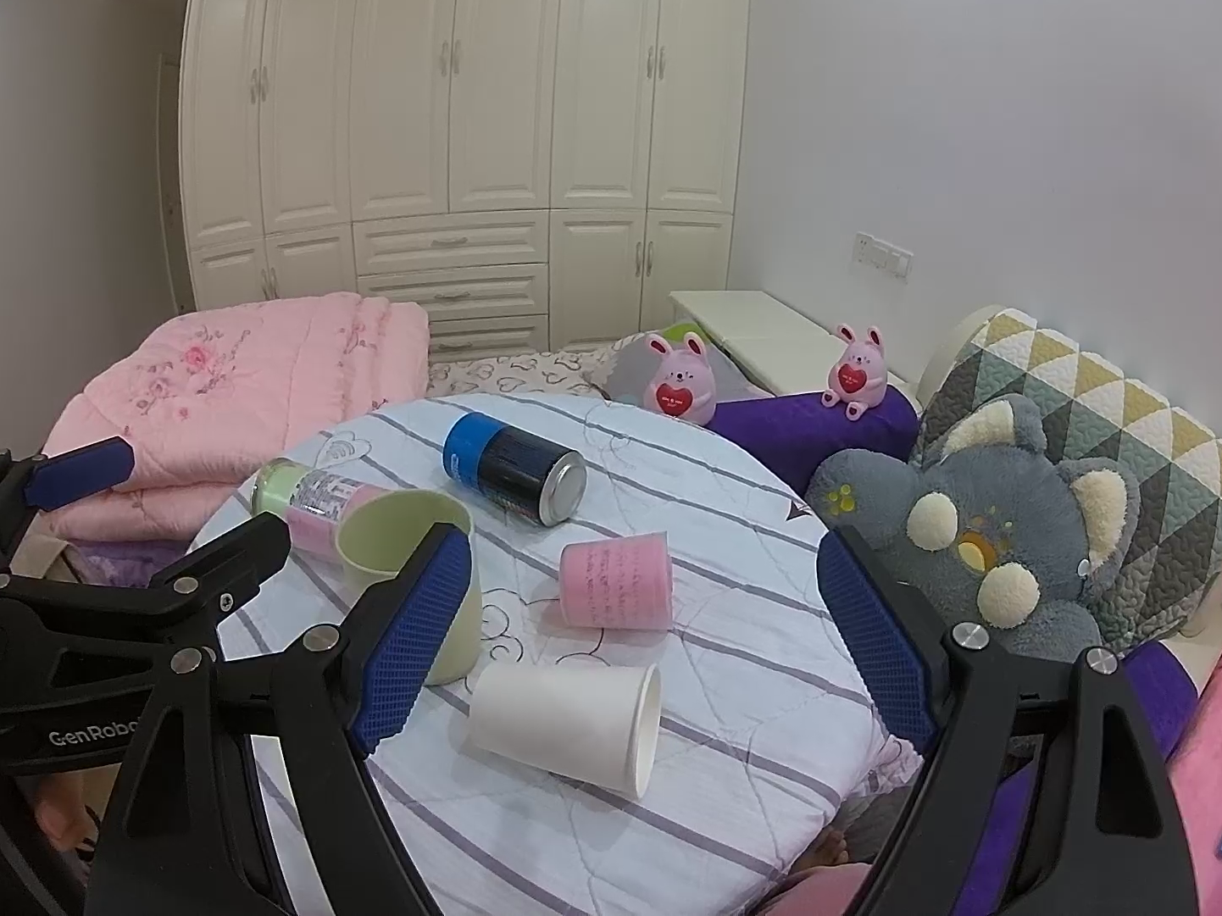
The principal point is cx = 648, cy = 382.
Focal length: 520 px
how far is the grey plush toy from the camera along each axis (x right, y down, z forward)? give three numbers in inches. (19.3, 8.0, 24.5)
